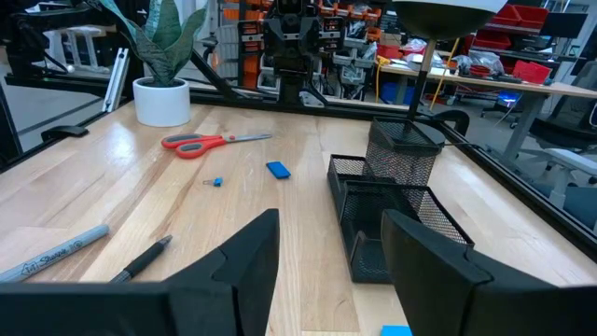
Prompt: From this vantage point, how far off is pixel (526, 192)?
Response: 45.3cm

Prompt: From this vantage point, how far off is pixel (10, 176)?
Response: 37.0cm

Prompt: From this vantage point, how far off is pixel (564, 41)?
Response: 363.2cm

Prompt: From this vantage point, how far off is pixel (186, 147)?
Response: 48.2cm

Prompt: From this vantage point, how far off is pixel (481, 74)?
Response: 239.0cm

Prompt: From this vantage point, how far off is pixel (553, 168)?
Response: 278.3cm

